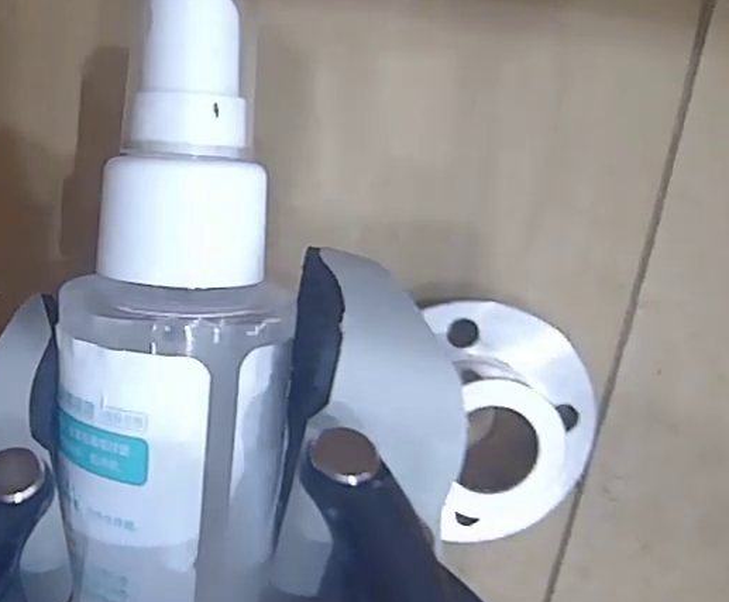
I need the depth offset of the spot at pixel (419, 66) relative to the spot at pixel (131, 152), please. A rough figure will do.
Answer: The spot at pixel (419, 66) is more remote from the camera than the spot at pixel (131, 152) by 5 centimetres.
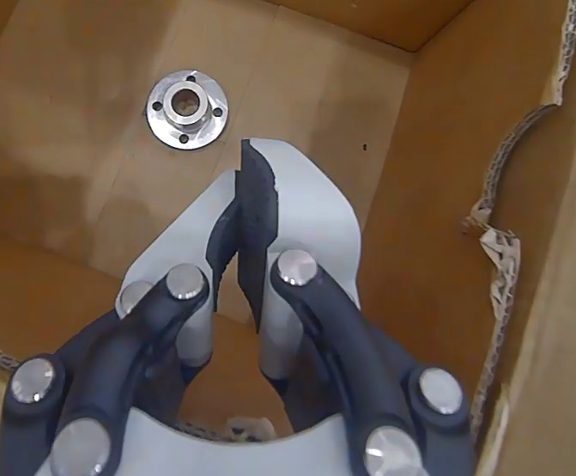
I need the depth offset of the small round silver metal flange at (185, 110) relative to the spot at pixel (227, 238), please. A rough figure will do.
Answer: The small round silver metal flange at (185, 110) is more remote from the camera than the spot at pixel (227, 238) by 16 centimetres.
